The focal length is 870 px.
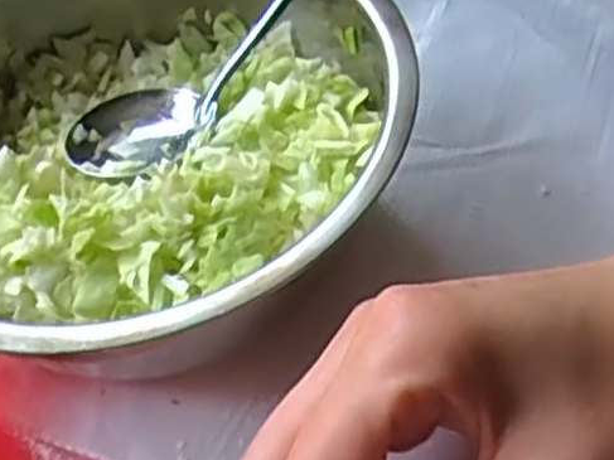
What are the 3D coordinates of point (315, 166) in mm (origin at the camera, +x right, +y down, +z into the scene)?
(3, -20, 277)

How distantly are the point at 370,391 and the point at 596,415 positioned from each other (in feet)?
0.171

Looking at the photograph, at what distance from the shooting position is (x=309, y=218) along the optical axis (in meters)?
0.266

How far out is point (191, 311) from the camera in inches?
8.89

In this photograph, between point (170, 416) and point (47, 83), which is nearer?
point (170, 416)

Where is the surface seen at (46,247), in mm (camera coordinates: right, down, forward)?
(-76, 5, 257)

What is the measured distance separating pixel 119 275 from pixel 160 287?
0.013 metres

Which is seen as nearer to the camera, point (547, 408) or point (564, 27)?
point (547, 408)

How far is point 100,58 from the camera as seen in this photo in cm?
35.9

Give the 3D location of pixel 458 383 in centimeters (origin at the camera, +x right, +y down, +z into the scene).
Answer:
(3.3, 3.3, 18.6)

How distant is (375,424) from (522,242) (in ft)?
0.500

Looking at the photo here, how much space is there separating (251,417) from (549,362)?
12.4 cm

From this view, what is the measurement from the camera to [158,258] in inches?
9.98

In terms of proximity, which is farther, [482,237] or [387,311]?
[482,237]

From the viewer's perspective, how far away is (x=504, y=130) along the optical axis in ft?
1.132

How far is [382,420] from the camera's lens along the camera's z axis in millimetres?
185

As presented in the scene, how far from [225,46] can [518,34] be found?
0.417 feet

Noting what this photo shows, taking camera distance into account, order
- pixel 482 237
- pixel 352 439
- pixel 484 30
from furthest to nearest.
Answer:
pixel 484 30, pixel 482 237, pixel 352 439

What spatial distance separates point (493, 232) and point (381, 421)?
0.150 meters

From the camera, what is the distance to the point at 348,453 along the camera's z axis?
18.6 centimetres

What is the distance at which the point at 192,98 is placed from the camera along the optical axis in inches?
12.79

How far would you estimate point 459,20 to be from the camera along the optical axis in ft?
1.252

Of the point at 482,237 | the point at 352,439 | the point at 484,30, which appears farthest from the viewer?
the point at 484,30
